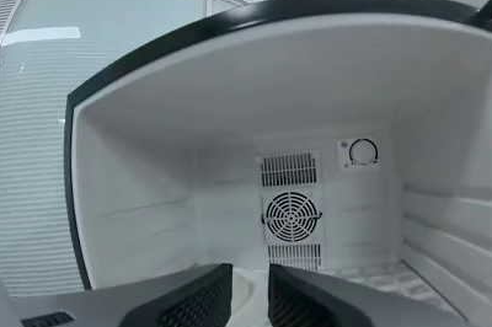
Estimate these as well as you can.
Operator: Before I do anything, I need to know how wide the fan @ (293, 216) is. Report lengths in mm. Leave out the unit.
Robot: 84
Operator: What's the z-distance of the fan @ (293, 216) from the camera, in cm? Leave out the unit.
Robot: 28.5
